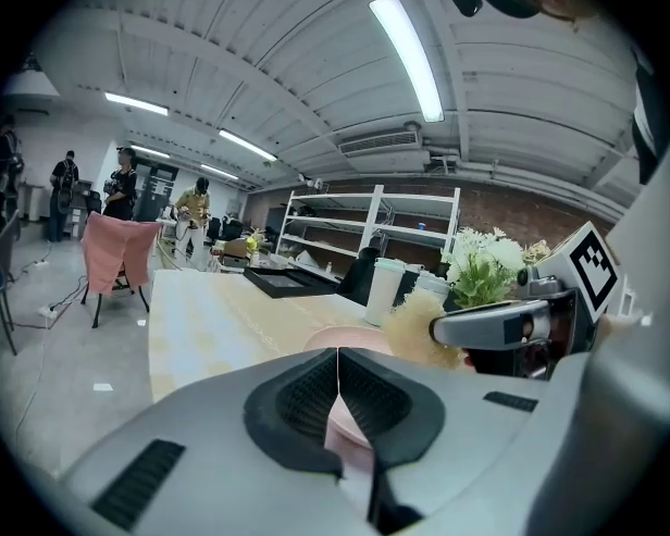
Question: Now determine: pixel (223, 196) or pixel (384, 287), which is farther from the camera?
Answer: pixel (223, 196)

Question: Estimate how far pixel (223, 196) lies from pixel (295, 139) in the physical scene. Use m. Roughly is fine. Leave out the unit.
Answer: 3.8

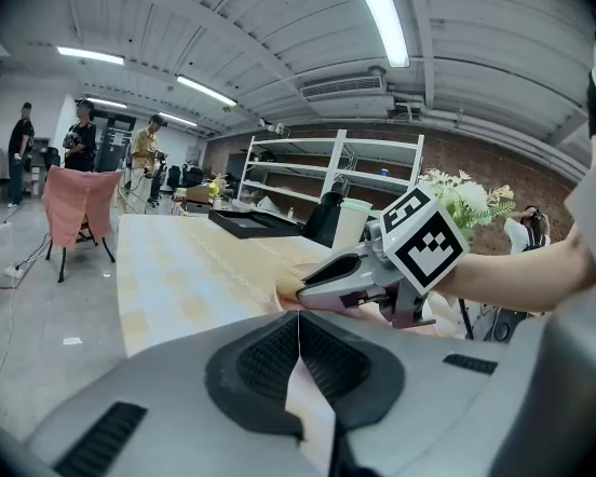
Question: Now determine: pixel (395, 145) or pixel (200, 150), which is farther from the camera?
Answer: pixel (200, 150)

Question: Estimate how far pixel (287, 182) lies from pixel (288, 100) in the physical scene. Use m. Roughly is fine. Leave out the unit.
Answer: 1.7

